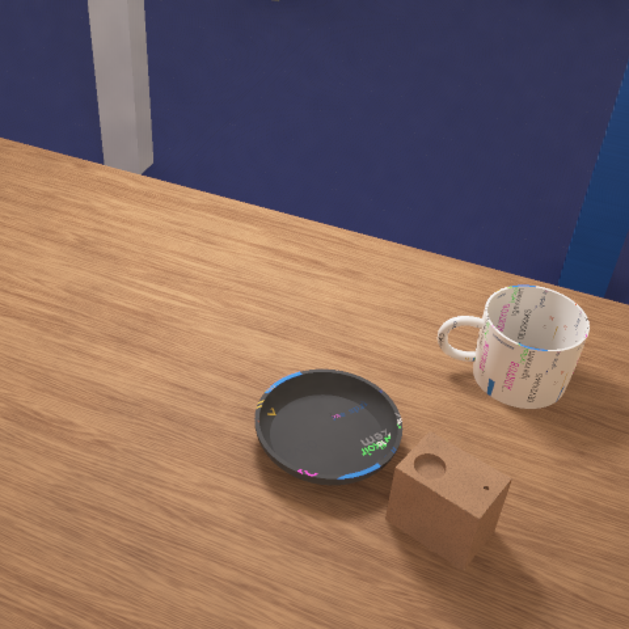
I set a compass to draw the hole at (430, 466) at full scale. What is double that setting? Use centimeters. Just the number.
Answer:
3
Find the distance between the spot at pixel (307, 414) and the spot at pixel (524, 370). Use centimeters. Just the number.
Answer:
21
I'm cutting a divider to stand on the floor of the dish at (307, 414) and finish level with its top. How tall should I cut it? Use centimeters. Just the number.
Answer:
2
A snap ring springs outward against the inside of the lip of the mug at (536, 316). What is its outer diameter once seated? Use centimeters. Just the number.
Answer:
10
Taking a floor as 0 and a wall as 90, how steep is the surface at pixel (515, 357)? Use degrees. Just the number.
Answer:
90
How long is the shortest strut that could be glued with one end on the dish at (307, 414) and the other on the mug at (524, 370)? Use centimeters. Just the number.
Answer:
9
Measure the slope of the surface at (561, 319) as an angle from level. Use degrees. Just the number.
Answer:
89
